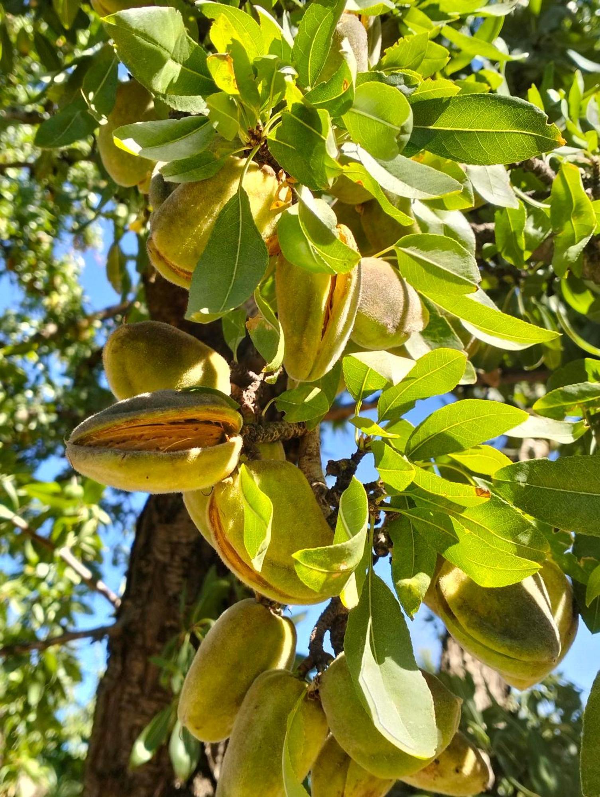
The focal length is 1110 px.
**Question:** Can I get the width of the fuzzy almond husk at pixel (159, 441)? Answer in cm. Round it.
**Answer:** 3cm, roughly.

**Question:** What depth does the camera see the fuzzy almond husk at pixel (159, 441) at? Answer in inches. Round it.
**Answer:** Looks like 12in.

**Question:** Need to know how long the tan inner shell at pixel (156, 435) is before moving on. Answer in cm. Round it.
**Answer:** 4cm.

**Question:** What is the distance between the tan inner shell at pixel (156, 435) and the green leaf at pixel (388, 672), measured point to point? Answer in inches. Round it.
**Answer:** Roughly 4in in a straight line.

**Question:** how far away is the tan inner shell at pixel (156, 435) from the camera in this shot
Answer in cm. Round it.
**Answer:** The camera is 31cm from the tan inner shell at pixel (156, 435).

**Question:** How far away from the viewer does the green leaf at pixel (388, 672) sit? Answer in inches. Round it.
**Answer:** Somewhere near 12in.

